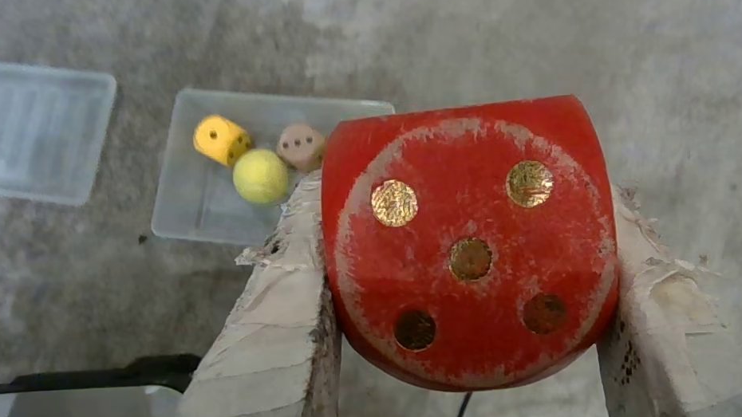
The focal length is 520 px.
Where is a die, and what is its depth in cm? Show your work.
Location: (301, 141)
Opposite edges: (290, 164), (314, 130)
Size in pixels = √((314 - 290)² + (164 - 130)²) = 42 px
Actual size ≈ 5.0 cm
Distance = focal length · actual size / size in pixels = 520 · 5.0 / 42 = 61.9 cm
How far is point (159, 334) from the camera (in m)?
0.639
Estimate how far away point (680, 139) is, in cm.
62.5
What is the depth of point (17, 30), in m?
0.733
